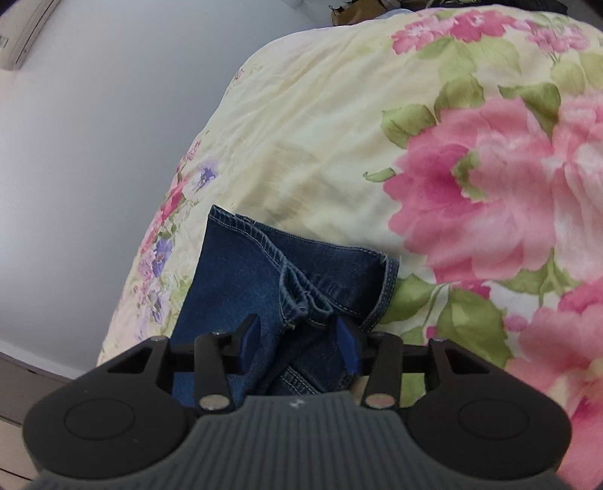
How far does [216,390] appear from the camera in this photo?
0.061 meters

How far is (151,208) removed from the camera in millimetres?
1663

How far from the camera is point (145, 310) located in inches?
20.11

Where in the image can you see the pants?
(245, 279)

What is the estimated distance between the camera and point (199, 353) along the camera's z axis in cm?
8.0

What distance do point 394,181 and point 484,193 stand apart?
2.59 inches

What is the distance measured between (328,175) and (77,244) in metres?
2.070

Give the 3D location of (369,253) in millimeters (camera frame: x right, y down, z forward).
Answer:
(43, 1, 170)

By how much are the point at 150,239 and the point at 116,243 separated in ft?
4.406

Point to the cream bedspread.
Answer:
(320,132)

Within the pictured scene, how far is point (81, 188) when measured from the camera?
1.384m

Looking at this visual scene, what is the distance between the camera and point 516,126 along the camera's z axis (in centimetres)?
12.3

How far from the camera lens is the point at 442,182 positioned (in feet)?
0.527

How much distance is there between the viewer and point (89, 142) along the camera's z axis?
127.0 centimetres

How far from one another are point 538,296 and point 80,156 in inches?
78.38

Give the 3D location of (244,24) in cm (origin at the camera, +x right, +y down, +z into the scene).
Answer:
(-33.4, -138.6, 127.7)

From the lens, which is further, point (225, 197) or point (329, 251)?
point (225, 197)

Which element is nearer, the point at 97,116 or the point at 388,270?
the point at 388,270

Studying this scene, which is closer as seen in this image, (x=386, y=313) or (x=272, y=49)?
(x=386, y=313)
